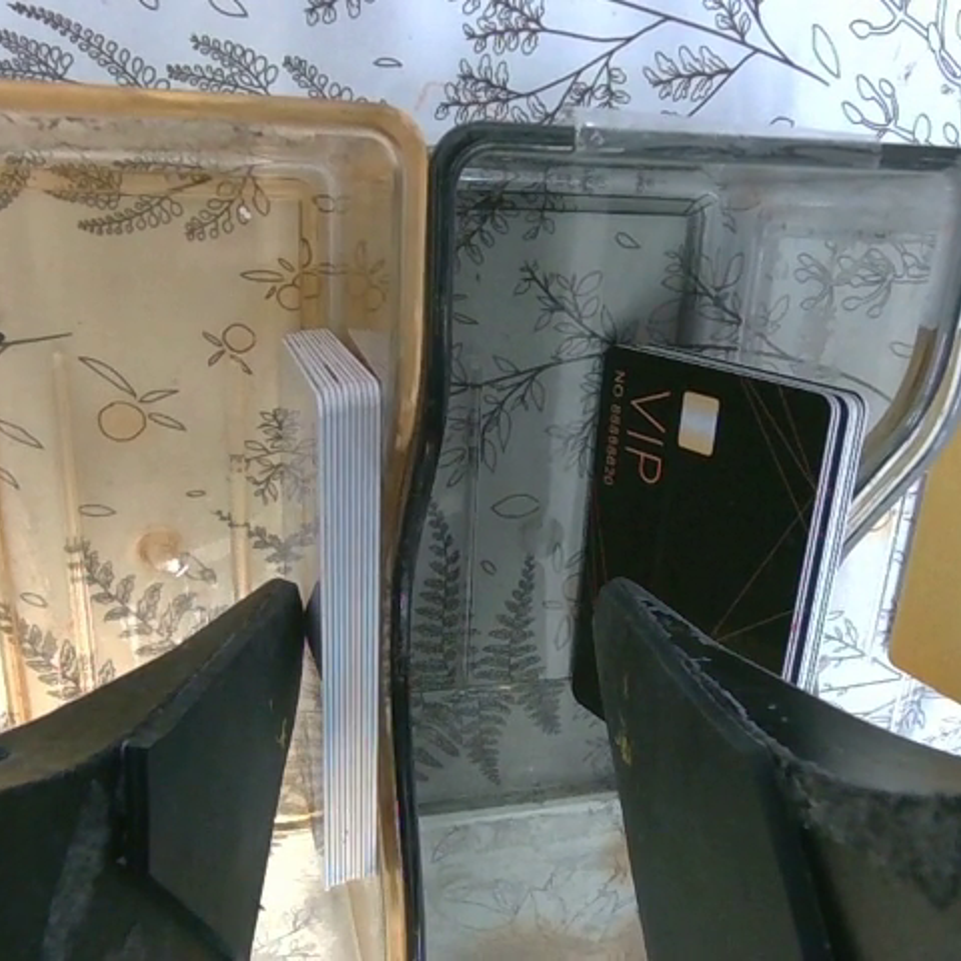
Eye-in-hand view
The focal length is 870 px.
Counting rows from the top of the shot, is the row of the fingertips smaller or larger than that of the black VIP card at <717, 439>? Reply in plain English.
The row number is larger for the fingertips.

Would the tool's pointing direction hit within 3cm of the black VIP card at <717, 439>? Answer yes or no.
No

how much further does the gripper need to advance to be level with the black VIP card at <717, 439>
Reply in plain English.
The forward offset of the black VIP card at <717, 439> from the gripper's fingertips along the approach axis is 2.8cm.

